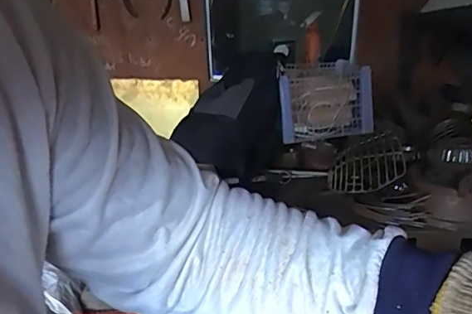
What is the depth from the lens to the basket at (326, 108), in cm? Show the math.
Edge pixels: (280, 103), (372, 103)
Real size across the line of sight: about 28.1 cm
Size in pixels = 372 - 280 = 92 px
Focal length: about 480 px
Distance = focal length * real size / size in pixels = 480 * 28.1 / 92 = 146.6 cm
